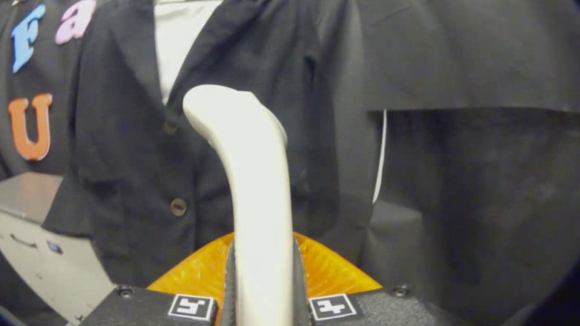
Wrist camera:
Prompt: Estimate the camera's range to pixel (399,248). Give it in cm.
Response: ~82.5 cm.

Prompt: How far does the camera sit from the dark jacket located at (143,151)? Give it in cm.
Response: ~26.8 cm.

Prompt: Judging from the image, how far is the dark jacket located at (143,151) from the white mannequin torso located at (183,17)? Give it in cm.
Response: ~24.1 cm.

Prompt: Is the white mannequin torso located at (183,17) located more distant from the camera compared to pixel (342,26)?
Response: No.

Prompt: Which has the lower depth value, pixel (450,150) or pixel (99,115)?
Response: Pixel (99,115).

